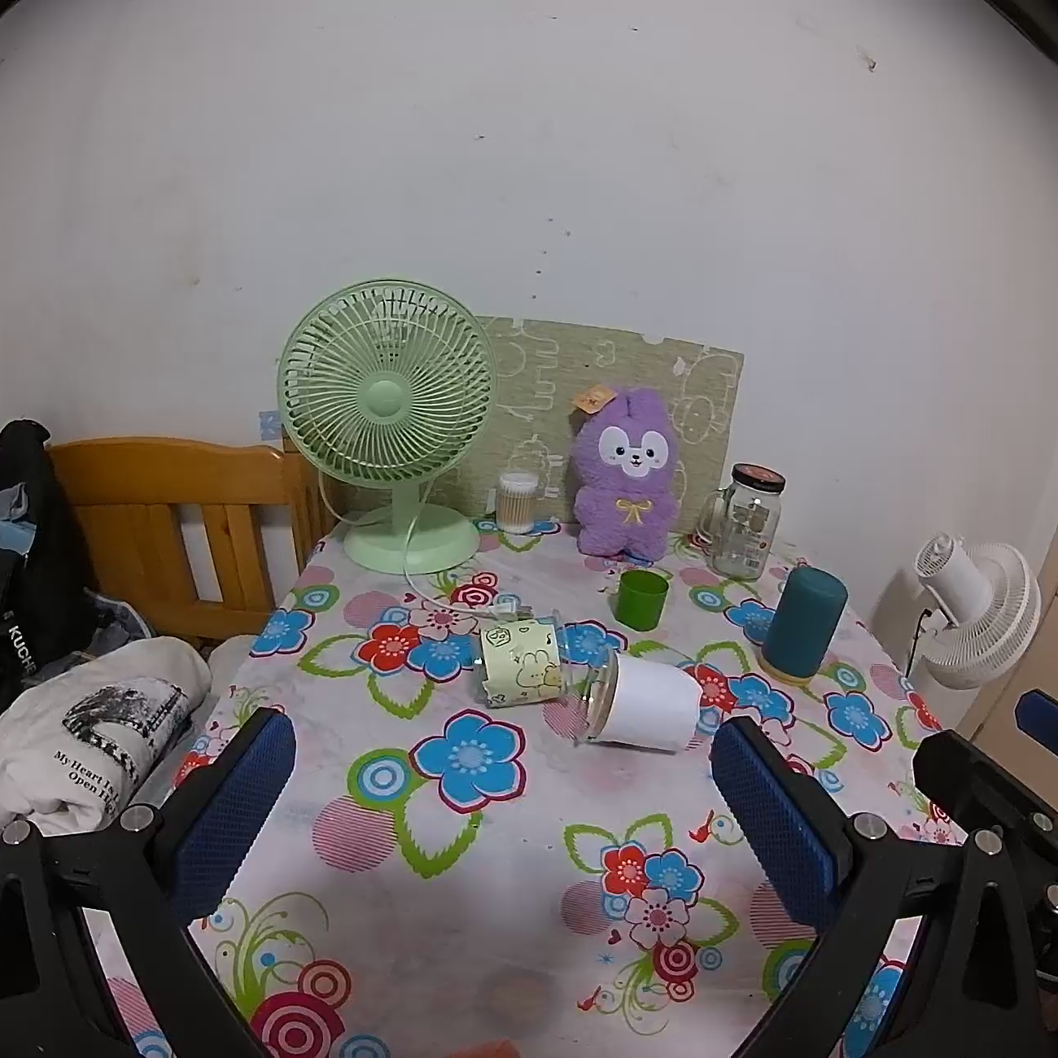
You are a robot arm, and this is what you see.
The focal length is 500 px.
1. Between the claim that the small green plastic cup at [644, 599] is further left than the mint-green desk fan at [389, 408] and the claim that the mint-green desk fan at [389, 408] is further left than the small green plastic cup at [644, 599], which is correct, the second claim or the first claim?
The second claim.
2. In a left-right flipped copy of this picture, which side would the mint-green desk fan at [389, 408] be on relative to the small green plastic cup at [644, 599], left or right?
Right.
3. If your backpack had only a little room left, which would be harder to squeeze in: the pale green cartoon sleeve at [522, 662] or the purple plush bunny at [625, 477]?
The purple plush bunny.
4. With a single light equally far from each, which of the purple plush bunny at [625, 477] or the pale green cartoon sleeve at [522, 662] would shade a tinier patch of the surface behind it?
The pale green cartoon sleeve.
